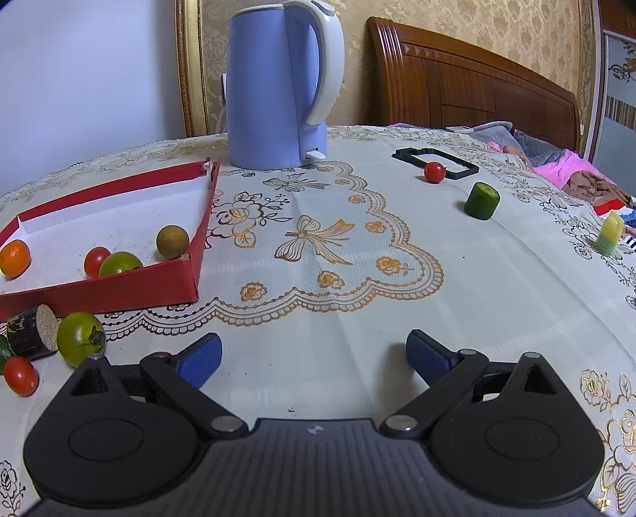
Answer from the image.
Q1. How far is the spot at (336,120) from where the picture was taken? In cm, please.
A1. Around 95.6 cm.

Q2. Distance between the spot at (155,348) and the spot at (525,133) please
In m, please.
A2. Around 1.716 m.

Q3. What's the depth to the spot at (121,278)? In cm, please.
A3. Roughly 15.5 cm from the viewpoint.

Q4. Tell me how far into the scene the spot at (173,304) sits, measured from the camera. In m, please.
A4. I'd estimate 0.180 m.

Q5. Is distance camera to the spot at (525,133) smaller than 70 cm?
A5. no

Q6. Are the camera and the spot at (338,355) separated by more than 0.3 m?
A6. no

